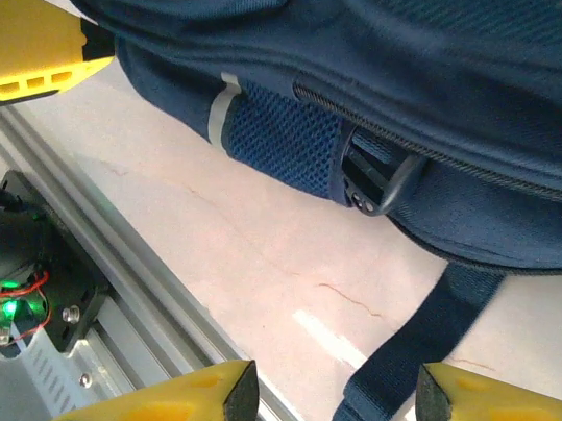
> Relative to the hand, does the dark strap at pixel (417,349) fall on the left or right?
right
> How far away along the pointing direction is the dark strap at pixel (417,349) from the gripper fingertips (millimeters)?
78 mm
